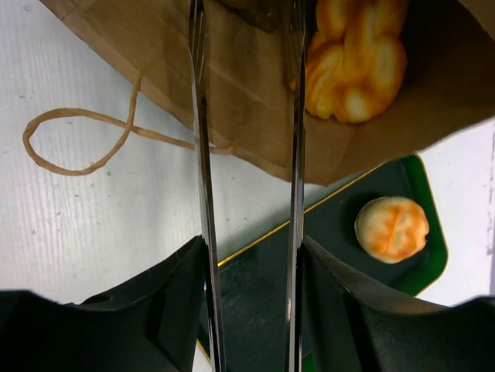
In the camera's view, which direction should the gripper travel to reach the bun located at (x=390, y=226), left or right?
right
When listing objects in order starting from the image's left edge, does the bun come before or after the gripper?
after
